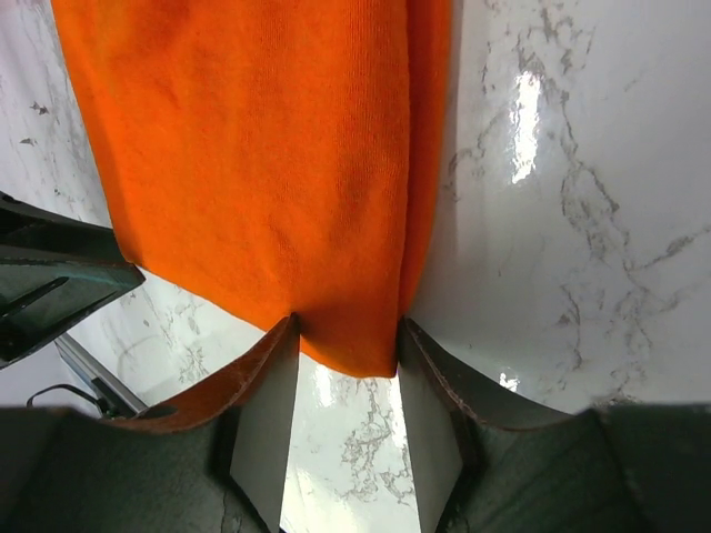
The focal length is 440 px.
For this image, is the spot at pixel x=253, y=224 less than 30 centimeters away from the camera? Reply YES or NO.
YES
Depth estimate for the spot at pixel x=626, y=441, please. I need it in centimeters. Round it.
Around 3 centimeters.
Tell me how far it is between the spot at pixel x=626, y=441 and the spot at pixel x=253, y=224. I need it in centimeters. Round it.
Looks like 14 centimeters.
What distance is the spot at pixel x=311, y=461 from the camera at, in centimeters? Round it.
Close to 24 centimeters.
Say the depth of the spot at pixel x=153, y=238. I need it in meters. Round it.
Depth: 0.22 meters.
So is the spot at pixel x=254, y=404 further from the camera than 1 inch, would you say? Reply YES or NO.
YES
